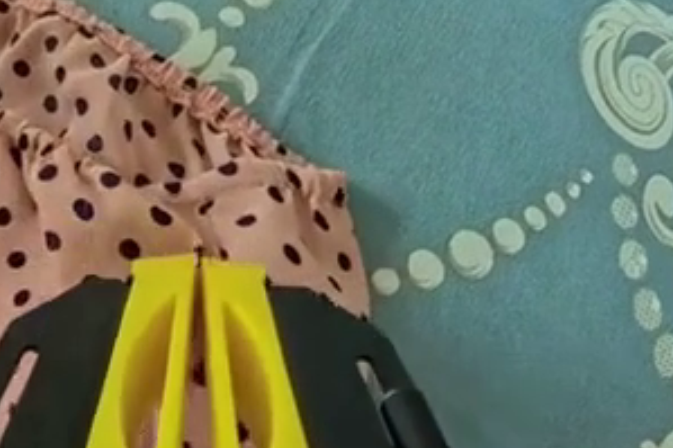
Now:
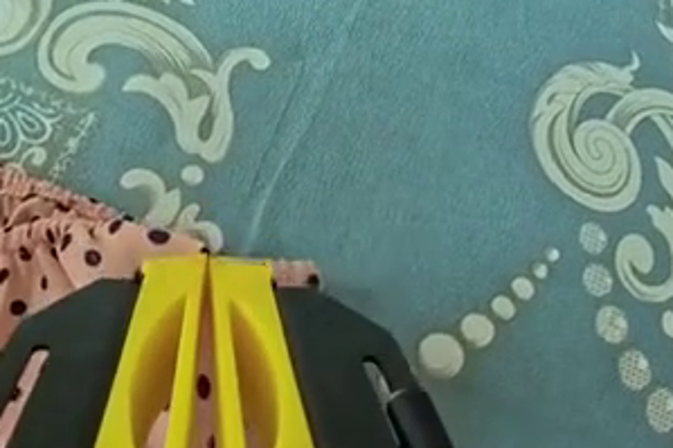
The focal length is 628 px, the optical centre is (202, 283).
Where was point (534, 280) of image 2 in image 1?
[567, 197]
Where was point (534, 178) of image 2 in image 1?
[578, 97]
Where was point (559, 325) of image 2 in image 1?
[585, 248]
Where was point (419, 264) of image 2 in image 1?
[458, 156]
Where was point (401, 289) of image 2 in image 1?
[439, 177]
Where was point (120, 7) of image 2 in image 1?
out of view
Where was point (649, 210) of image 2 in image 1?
out of view
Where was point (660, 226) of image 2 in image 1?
out of view
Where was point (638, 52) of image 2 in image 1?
out of view
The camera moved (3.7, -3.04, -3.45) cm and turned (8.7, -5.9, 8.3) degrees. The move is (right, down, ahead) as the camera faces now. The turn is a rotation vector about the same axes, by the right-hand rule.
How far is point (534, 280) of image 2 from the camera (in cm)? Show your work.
Same point in image 1: (567, 197)
Lens distortion: too large to triangulate
Depth: about 33.0 cm
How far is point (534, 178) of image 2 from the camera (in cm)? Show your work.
Same point in image 1: (578, 97)
Lens distortion: too large to triangulate
Depth: about 35.2 cm
